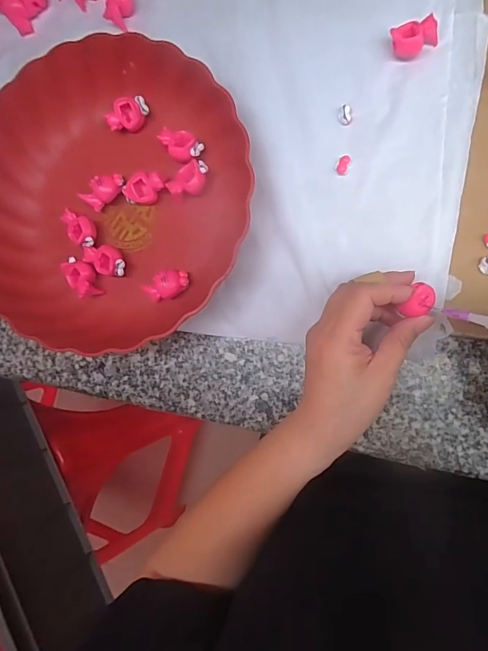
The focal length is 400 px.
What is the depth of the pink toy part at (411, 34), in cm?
29.8
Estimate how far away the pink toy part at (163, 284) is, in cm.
32.9
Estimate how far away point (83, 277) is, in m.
0.334
